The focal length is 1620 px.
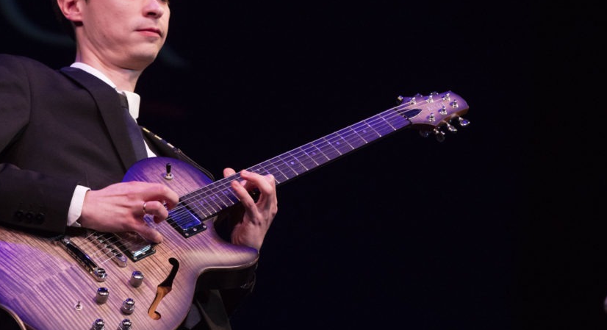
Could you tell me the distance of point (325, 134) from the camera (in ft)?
29.5

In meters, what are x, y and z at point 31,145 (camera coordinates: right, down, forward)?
(-0.76, -0.06, 4.49)

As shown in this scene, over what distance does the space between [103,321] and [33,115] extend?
99 centimetres

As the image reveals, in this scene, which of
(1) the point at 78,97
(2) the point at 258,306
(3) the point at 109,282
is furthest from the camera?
(2) the point at 258,306

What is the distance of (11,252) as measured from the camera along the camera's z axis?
154 inches

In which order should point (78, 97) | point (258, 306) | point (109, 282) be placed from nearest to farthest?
point (109, 282)
point (78, 97)
point (258, 306)

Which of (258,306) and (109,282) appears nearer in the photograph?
(109,282)

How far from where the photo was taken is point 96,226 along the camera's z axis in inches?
161

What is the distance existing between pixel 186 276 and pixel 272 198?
75cm

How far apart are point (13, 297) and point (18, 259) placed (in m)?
0.21

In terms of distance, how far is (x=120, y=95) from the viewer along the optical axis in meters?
5.04

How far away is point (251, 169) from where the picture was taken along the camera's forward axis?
5.14 meters

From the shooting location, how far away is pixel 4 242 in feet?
12.9

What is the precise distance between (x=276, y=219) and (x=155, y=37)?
3485 millimetres

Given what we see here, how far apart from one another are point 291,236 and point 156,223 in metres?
4.45

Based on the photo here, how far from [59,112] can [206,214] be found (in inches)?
20.3

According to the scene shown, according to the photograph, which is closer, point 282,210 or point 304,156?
point 304,156

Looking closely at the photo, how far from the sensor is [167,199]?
13.8 ft

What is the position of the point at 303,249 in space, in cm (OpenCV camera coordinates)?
(0, 46, 879)

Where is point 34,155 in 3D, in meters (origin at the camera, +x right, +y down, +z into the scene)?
(-0.75, -0.03, 4.48)

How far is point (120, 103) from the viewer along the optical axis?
4.89 metres

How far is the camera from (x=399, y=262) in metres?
9.32
